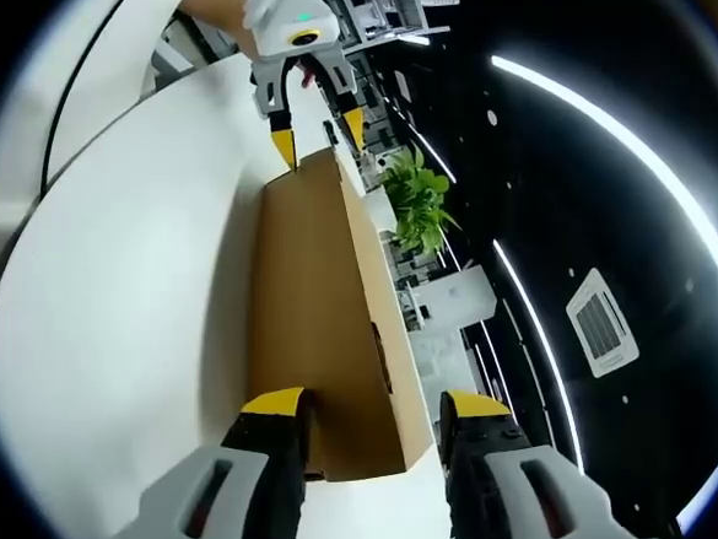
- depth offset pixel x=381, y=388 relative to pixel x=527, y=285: -3.3 m
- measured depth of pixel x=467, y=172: 4.2 m
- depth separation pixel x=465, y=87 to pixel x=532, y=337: 0.9 m
